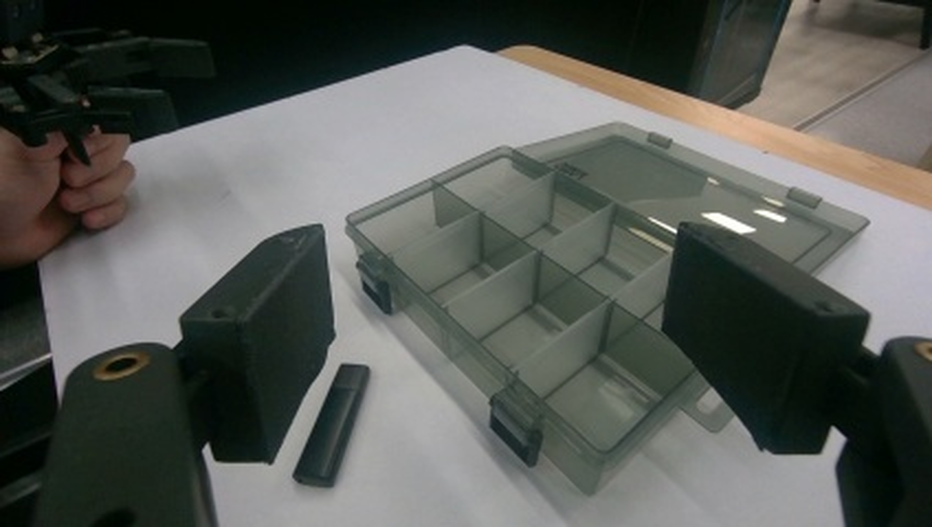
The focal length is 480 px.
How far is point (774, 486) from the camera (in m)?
0.198
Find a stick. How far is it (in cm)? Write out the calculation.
Position in the image: (330, 424)
Edge pixels: (311, 483), (362, 366)
Span in the image = √((362 − 311)² + (483 − 366)²) = 128 px
Real span ≈ 5.9 cm
Depth = focal length × real span / span in the image = 480 × 5.9 / 128 = 22.1 cm
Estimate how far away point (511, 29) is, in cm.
99.6
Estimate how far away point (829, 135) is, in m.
1.777
